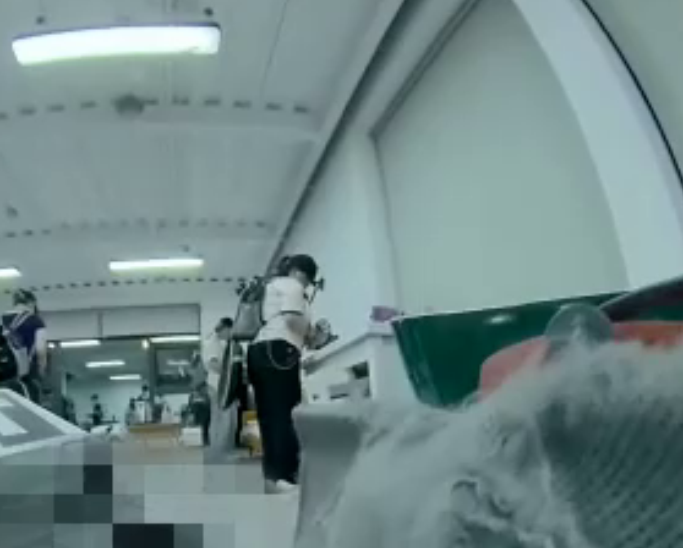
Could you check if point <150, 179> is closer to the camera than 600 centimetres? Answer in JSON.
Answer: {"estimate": true}
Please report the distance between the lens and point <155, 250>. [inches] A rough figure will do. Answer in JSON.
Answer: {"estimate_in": 174}
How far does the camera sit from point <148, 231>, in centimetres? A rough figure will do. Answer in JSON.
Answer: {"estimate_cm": 439}
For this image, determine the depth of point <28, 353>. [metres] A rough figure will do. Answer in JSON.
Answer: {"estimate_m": 2.08}
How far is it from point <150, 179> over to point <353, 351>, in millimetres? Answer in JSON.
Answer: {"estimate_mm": 3058}
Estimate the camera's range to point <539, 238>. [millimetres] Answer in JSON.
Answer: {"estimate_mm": 1625}
